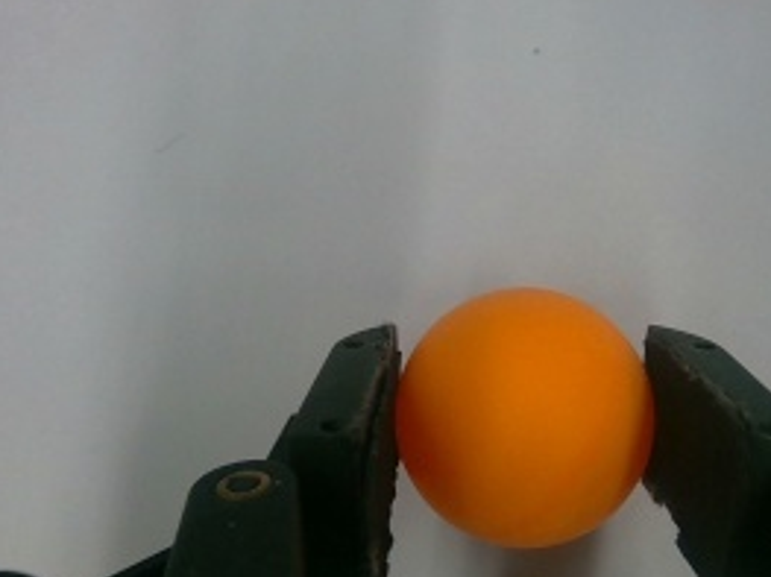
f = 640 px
For my lab report, what is the width of the orange ball at (523, 393) in cm?

3.3

What's the z-distance of the orange ball at (523, 393) from the camera in cm?

7.4

